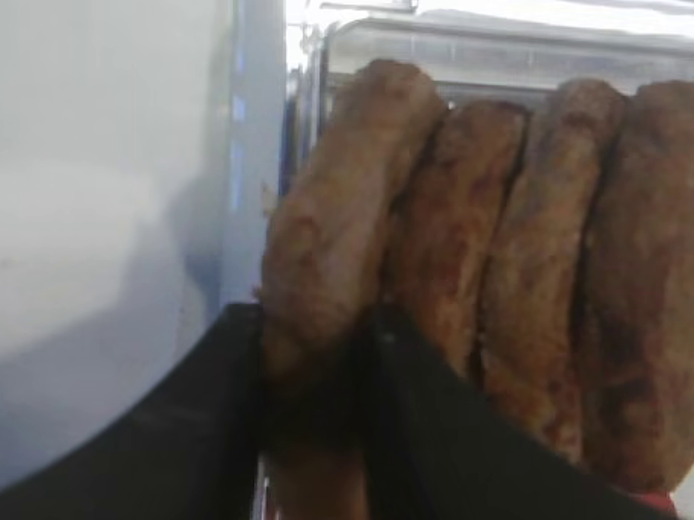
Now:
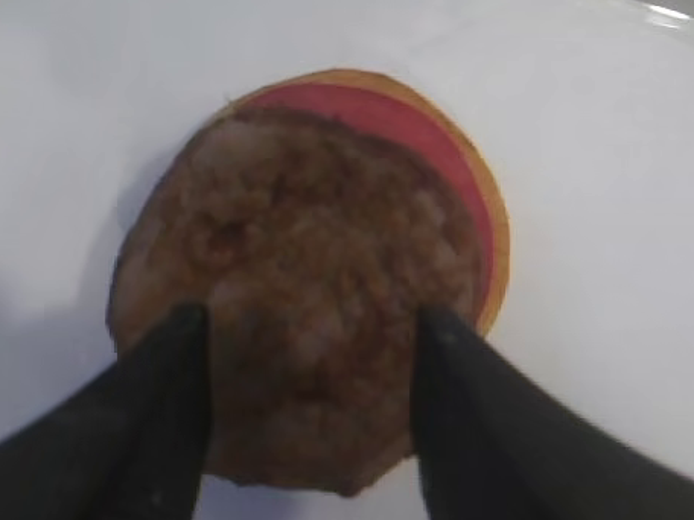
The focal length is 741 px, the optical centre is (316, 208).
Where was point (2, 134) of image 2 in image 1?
out of view
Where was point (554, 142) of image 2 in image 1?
out of view
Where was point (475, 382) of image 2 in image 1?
on the gripper
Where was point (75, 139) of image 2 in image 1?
out of view
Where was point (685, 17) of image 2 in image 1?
out of view
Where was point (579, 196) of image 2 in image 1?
out of view
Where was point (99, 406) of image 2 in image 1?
on the gripper
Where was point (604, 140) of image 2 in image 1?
out of view
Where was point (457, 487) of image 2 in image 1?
on the gripper
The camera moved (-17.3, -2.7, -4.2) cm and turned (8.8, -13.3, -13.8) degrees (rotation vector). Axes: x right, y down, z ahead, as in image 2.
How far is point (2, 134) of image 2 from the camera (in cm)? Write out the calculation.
In image 1: out of view, so can't triangulate
Depth ≈ 21.2 cm
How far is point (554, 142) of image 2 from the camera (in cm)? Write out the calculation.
In image 1: out of view, so can't triangulate
Depth ≈ 21.5 cm
